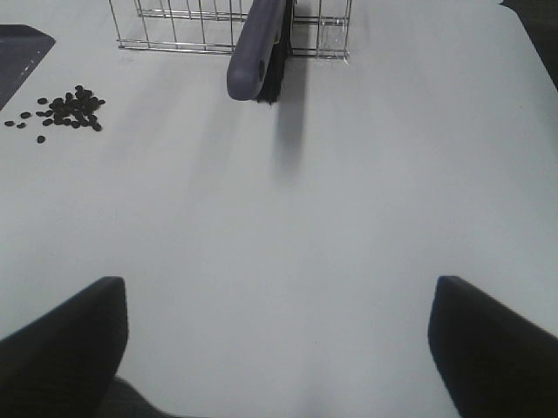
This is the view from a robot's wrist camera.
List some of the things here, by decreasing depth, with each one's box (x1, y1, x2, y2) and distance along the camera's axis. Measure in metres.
1. metal wire rack: [109, 0, 352, 59]; 0.607 m
2. dark gray dustpan: [0, 24, 56, 110]; 0.565 m

